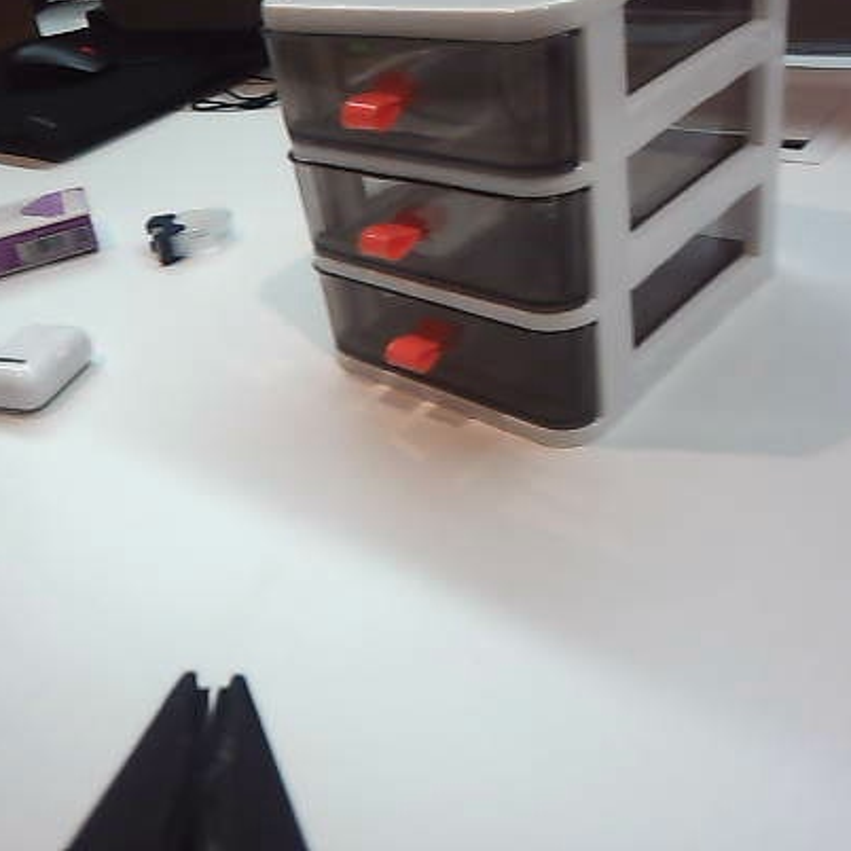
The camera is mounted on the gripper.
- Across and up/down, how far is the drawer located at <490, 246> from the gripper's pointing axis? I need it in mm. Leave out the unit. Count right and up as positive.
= +67, -63
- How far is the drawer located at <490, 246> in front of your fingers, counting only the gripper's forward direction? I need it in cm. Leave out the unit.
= 23.5
